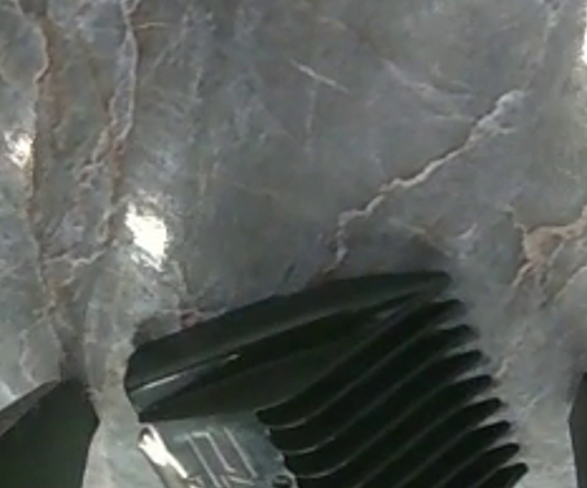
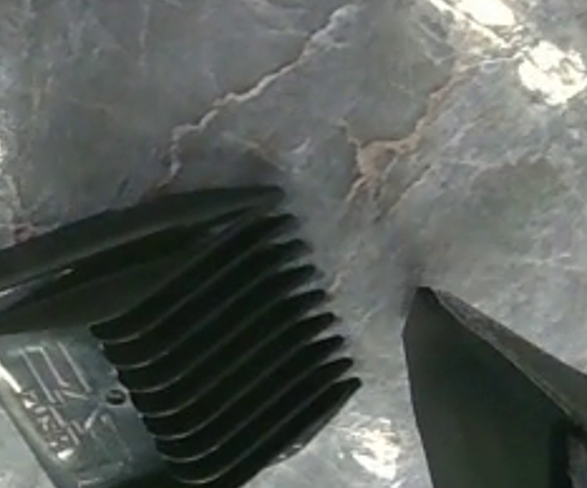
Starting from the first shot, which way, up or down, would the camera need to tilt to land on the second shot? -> down
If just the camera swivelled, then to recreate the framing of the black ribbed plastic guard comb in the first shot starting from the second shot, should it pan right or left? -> left
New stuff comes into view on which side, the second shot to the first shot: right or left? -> left
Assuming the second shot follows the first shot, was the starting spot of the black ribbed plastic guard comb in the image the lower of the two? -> yes
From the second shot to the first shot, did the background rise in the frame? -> no
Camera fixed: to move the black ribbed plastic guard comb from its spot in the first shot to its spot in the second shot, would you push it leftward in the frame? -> yes
